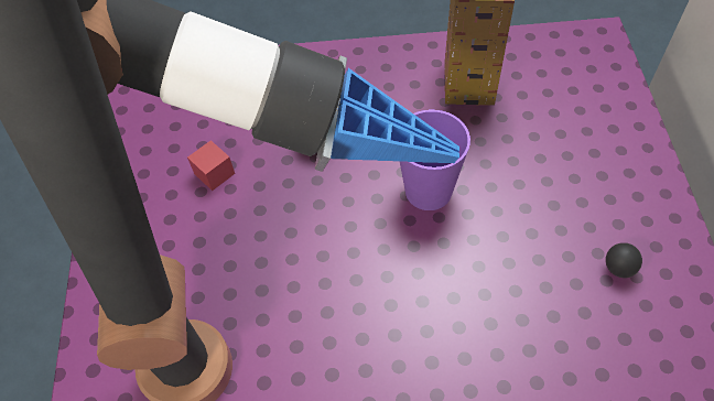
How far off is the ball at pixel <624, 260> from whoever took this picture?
about 79.8 cm

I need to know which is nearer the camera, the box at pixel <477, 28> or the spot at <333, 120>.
the spot at <333, 120>

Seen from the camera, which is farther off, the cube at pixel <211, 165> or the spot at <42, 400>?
the spot at <42, 400>

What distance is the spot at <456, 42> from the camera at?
about 88.4 cm

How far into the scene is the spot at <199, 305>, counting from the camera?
about 83.7 cm

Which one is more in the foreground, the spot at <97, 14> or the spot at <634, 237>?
the spot at <97, 14>

